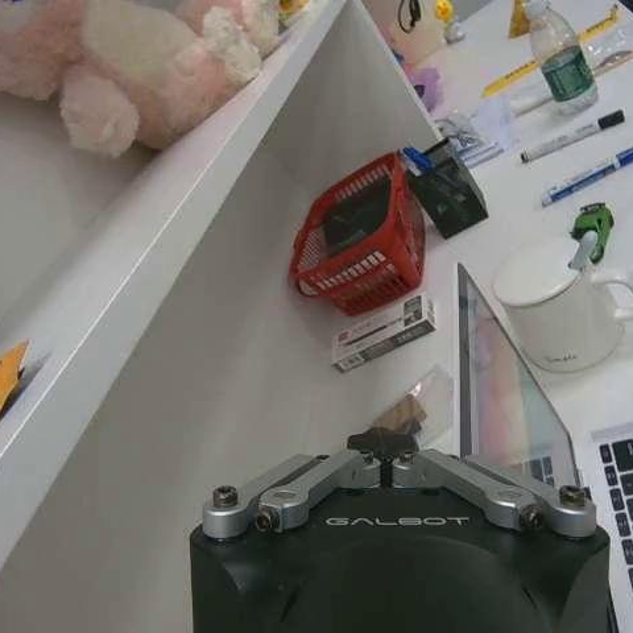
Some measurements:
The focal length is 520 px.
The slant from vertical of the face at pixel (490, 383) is 1°.
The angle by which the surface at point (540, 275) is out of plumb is 90°.
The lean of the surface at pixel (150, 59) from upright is 19°.
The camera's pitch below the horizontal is 27°.
